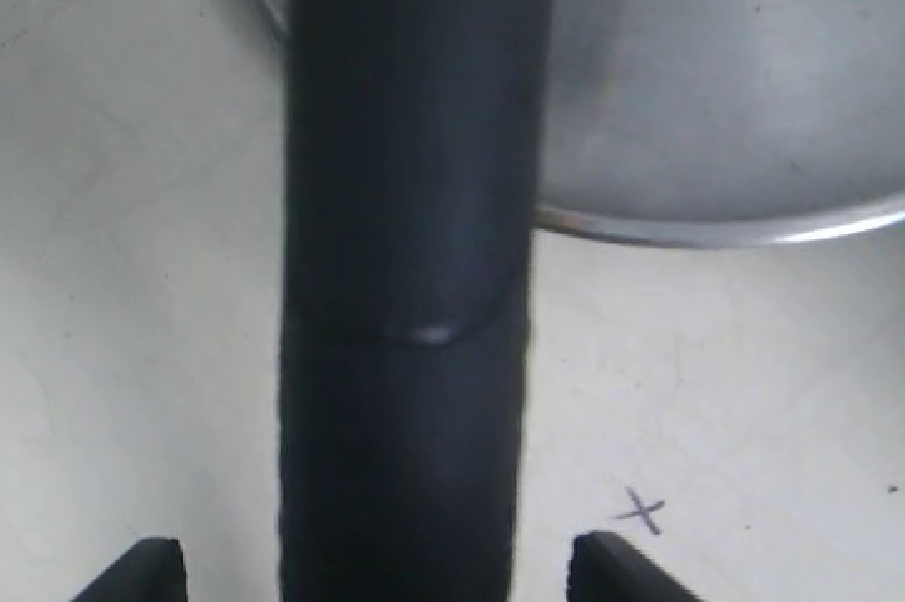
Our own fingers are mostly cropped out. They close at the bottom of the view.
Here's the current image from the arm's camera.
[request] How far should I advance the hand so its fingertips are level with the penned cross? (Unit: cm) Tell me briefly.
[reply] About 3.1 cm along the axis.
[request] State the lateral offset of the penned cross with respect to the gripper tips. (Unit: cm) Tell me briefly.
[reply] It's 4.9 cm right.
